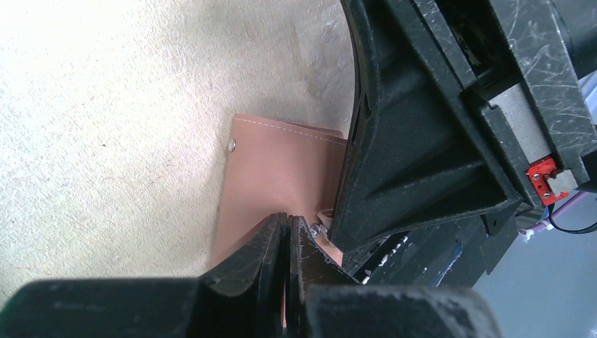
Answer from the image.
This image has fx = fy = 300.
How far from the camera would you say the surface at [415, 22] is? The surface at [415, 22] sits about 8.0 cm away.
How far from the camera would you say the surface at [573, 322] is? The surface at [573, 322] sits about 48.1 cm away.
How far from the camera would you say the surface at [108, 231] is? The surface at [108, 231] sits about 13.5 cm away.
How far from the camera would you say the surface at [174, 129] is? The surface at [174, 129] sits about 14.3 cm away.
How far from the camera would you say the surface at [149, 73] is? The surface at [149, 73] sits about 13.4 cm away.
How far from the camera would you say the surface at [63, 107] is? The surface at [63, 107] sits about 12.0 cm away.
